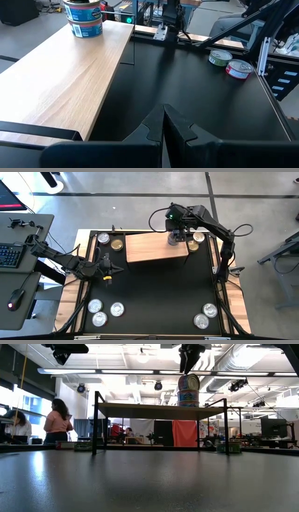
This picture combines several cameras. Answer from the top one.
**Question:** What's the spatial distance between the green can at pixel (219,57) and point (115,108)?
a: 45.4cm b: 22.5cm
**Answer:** a

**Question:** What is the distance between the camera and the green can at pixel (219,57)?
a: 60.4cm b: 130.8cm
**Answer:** a

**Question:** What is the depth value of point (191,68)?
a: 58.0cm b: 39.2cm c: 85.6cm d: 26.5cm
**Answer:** a

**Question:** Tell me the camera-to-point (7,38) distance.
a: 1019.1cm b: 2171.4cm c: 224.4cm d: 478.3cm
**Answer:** c

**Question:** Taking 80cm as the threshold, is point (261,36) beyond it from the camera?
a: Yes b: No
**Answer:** b

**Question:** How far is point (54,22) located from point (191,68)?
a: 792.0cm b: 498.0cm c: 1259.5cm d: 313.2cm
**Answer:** d

